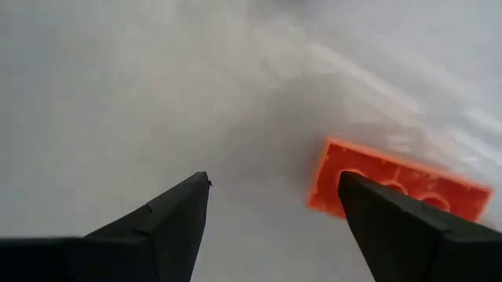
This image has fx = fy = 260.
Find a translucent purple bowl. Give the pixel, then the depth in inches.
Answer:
I can't spot any translucent purple bowl.
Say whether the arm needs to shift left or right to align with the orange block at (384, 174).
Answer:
Right.
